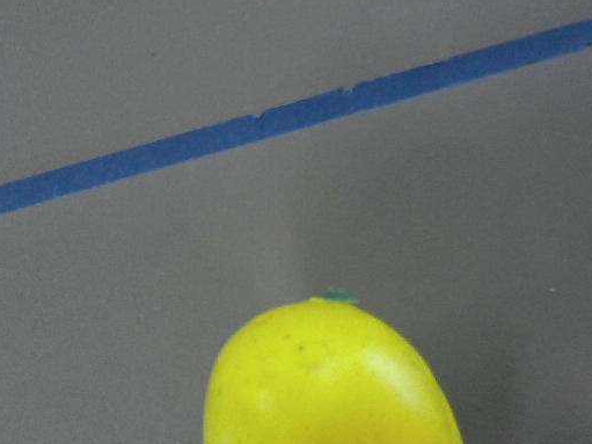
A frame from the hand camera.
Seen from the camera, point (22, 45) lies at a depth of 7.6 in.
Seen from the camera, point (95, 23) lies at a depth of 7.6 in.
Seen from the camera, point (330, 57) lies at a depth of 7.6 in.
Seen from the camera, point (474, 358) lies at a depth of 7.4 in.
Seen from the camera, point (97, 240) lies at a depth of 7.6 in.
